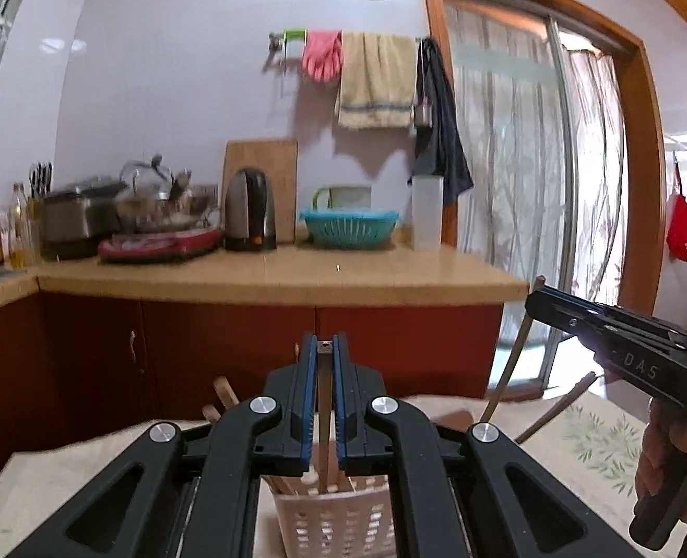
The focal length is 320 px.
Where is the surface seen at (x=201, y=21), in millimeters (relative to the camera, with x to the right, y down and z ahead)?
(-550, -1021, 877)

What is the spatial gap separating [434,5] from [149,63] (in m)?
1.170

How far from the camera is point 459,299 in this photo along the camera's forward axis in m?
0.554

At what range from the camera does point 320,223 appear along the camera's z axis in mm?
846

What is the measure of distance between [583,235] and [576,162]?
1.339ft

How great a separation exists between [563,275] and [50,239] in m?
2.062

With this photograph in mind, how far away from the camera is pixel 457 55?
45.74 inches

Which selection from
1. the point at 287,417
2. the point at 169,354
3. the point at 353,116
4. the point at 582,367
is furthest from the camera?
the point at 582,367

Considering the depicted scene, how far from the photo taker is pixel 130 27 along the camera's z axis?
848 mm

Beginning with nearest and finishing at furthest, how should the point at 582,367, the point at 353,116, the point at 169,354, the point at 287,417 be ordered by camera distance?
the point at 287,417 → the point at 169,354 → the point at 353,116 → the point at 582,367

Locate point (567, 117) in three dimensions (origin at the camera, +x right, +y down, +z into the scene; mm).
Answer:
(1112, -762, 1143)

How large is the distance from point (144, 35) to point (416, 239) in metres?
1.389

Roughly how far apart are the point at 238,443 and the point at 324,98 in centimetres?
113.7

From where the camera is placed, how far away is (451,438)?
0.242 ft

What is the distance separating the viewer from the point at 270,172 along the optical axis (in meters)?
1.000

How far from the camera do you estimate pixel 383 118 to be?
926mm

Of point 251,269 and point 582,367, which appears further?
point 582,367

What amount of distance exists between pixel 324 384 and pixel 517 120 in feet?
5.224

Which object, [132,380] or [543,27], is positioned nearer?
[132,380]

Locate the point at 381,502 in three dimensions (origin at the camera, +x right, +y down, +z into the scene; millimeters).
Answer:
(30, 164, 193)

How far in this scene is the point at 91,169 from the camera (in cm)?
99.2

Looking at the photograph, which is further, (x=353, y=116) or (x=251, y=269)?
(x=353, y=116)

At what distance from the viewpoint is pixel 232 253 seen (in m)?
0.817
